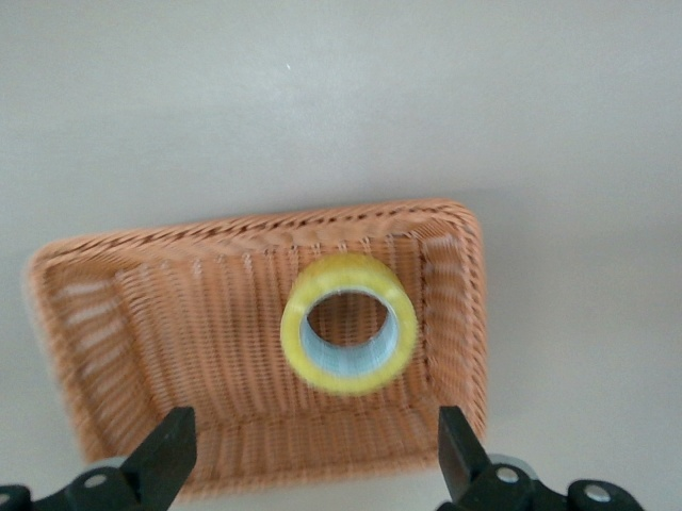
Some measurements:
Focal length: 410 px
Operator: Can you work out the 3D position of the tape roll relative to the camera? Please use x right, y down, z forward and give the numbers in inches.
Robot: (0.5, 3.6, 13.6)
